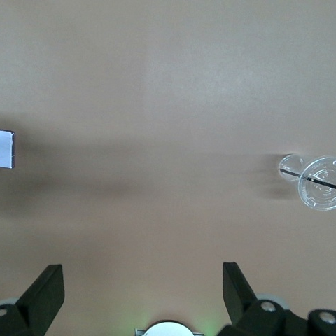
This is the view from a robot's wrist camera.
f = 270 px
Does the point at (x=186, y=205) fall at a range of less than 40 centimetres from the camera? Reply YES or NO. NO
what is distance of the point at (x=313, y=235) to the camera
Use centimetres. Approximately 64.6 centimetres
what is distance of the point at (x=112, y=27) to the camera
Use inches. Approximately 21.9 inches
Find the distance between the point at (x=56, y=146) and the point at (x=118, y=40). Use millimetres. Approximately 270 millimetres
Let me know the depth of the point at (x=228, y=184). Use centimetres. Approximately 62.2 centimetres
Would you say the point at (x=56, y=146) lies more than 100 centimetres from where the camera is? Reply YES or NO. NO
